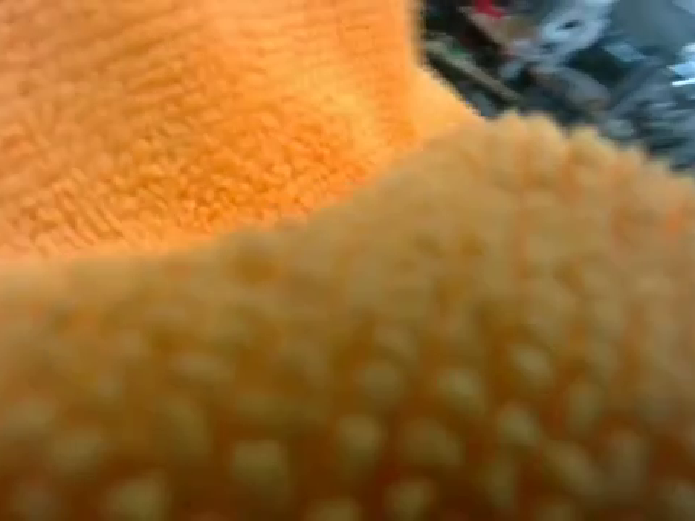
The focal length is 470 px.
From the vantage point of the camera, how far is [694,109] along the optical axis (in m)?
3.470

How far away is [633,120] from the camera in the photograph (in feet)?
11.712

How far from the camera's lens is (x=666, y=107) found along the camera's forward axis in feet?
11.464

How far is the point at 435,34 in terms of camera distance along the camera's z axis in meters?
3.214

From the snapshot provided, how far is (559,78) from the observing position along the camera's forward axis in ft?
11.111

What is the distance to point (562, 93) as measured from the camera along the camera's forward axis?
11.295ft

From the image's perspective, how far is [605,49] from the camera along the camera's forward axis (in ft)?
10.835

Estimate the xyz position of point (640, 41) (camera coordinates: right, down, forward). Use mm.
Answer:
(1939, -1460, 3274)

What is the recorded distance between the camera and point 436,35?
10.549 ft

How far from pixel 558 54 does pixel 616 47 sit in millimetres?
391

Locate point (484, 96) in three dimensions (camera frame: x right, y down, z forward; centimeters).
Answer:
(98.1, -119.2, 348.9)

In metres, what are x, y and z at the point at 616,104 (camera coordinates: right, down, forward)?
(1.914, -1.116, 3.515)

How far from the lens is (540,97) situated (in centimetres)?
344.4
